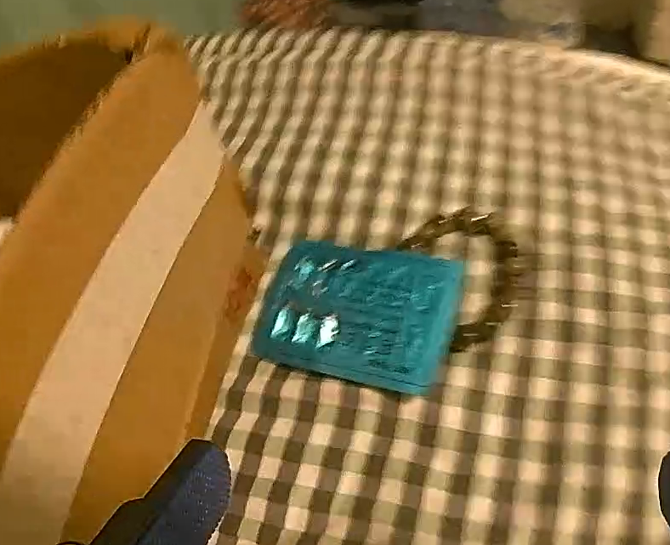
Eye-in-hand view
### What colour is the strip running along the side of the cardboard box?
Off-white

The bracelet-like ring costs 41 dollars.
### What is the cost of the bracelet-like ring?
It costs 41 dollars.

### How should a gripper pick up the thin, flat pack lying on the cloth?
Grip it gently by its edges so that its contents aren't crushed.

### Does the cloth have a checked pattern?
Yes, it does.

### Estimate, in the real 3D scene, the distance from the spot at (276, 281) to the spot @ (634, 243).
The estimated distance from the spot @ (634, 243) to the spot at (276, 281) is 17.4 cm.

### How far off is the spot @ (634, 243) from whoever took this picture?
The distance between the camera and the spot @ (634, 243) comes out to 22.5 cm.

